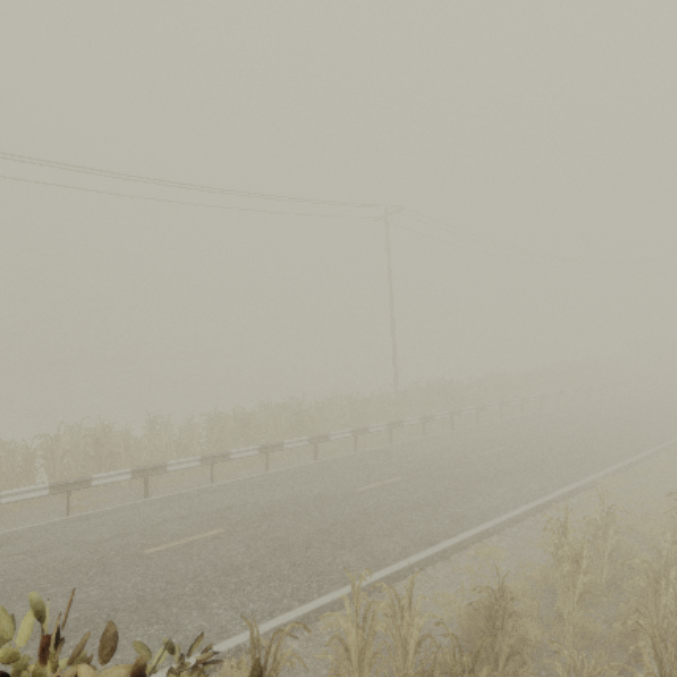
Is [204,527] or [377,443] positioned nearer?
[204,527]

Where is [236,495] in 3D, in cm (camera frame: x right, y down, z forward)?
(-277, 424, 1437)

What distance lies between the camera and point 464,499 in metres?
13.9

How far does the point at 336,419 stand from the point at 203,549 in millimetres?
13523

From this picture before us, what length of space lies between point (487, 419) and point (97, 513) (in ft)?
60.8

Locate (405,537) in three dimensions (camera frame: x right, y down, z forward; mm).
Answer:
(1493, 4320, 11609)

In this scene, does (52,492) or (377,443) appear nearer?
(52,492)

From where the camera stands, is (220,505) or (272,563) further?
(220,505)

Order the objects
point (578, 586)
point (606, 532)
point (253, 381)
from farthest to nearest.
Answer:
1. point (253, 381)
2. point (606, 532)
3. point (578, 586)

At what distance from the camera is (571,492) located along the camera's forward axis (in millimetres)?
14760

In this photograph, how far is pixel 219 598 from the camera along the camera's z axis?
9.13 m

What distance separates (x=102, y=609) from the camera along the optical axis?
8.77 meters

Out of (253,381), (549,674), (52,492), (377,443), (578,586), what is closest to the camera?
(549,674)

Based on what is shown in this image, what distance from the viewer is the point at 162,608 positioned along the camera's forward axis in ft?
29.0

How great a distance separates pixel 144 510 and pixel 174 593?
4689 mm

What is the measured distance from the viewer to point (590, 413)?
1048 inches

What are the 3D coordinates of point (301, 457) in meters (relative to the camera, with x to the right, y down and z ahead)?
(-1.36, 4.37, 19.38)

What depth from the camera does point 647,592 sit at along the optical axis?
7923mm

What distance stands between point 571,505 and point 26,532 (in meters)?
13.5
